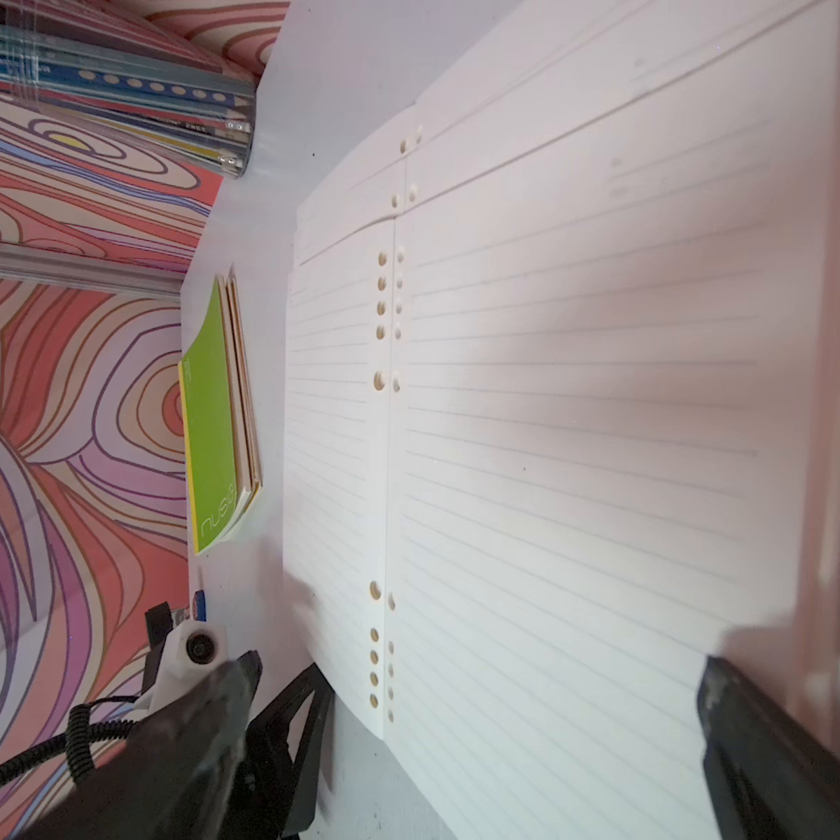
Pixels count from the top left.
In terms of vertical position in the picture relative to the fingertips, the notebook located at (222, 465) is further up.
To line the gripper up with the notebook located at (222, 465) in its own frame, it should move 236 mm left and 135 mm down.
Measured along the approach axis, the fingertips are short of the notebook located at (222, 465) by 298 mm.
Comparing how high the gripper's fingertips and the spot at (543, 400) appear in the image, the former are lower.
